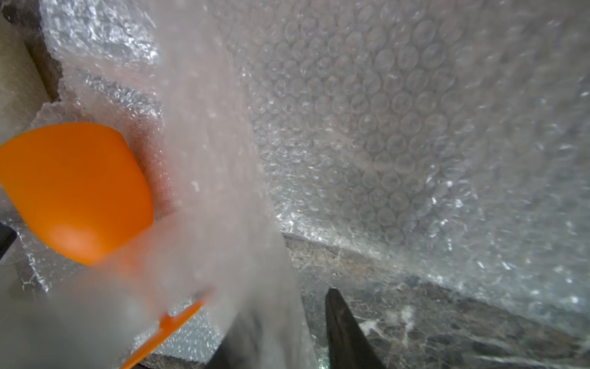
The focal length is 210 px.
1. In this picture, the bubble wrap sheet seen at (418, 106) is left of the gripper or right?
Right.
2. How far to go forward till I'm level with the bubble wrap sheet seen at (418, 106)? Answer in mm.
40 mm.
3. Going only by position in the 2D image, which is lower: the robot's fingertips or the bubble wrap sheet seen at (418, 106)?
The robot's fingertips.
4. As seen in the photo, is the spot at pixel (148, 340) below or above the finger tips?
Below.
